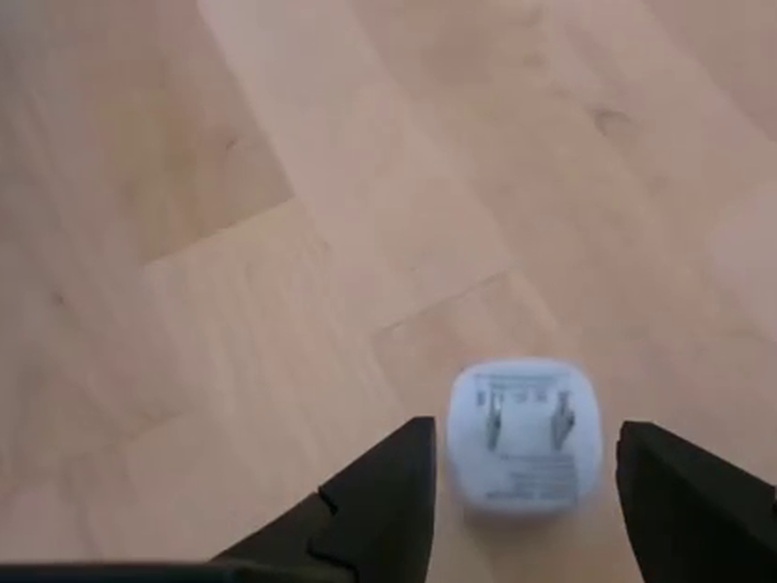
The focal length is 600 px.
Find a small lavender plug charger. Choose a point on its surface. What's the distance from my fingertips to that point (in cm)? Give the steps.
Where the fingertips would meet: pixel (525, 437), depth ≈ 10.9 cm
Small lavender plug charger: pixel (512, 437), depth ≈ 11.2 cm
Ahead = object depth − fingertip depth = 11.2 − 10.9 = 0.3 cm
Right of the fingertips ≈ -0.2 cm
Down from the fingertips ≈ 0.0 cm
Distance = √(ahead² + right² + down²) = √(0.3² + (-0.2)² + 0.0²) = 0.4 cm
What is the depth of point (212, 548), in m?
0.14
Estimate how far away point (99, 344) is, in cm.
15.7
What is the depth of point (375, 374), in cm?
15.3
